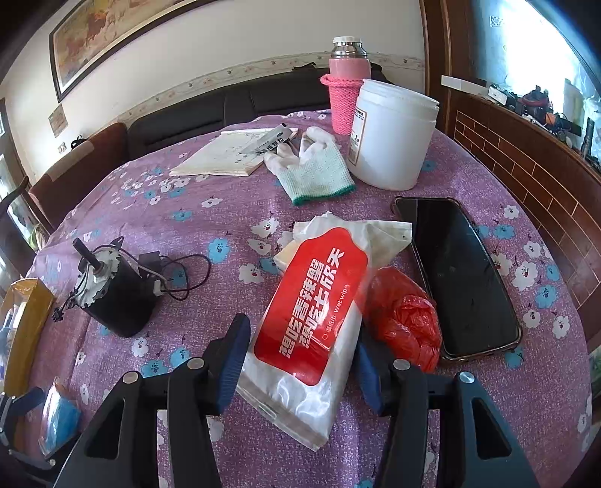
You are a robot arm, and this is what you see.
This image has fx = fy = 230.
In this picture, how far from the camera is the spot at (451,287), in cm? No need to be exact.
Looks like 14cm.
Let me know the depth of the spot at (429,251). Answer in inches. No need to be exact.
6in, roughly.
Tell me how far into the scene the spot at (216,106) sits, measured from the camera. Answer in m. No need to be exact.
Somewhere near 1.13m.
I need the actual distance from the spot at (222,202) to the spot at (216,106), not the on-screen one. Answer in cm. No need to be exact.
The distance is about 130cm.
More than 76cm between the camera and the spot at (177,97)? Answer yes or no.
yes
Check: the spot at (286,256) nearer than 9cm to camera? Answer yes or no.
no
